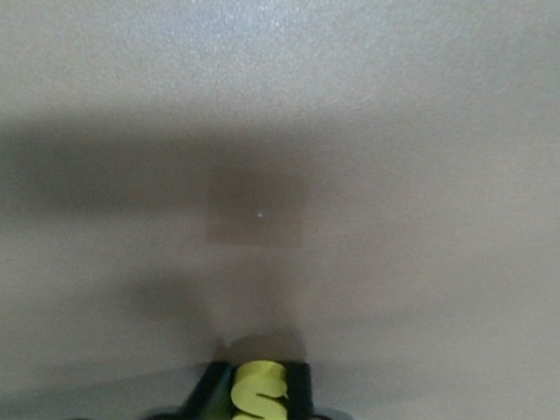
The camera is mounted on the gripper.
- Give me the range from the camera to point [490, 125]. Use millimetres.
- 141 millimetres.
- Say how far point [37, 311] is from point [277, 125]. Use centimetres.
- 9.4 centimetres
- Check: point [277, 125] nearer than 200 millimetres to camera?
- Yes
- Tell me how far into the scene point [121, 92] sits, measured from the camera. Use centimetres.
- 13.0 centimetres.
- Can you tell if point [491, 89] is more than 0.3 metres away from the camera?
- No
